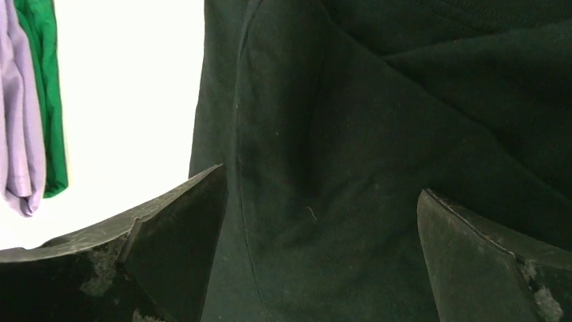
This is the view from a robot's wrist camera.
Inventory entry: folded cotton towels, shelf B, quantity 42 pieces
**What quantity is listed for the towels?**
42 pieces

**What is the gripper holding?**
The gripper does not appear to be holding anything, though its open fingers are close to the dark fabric.

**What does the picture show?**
A close-up of rumpled dark fabric on a white surface, with gripper fingers at the bottom and green and lavender material at the left edge.

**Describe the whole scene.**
Dark, folded fabric fills most of the view and lies on a white surface. Strips of lavender and green material show at the left edge. Two dark, worn gripper fingers reach in from the bottom corners.

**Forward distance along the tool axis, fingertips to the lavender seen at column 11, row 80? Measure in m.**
0.154

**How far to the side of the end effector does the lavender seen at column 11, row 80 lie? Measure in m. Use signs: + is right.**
-0.268

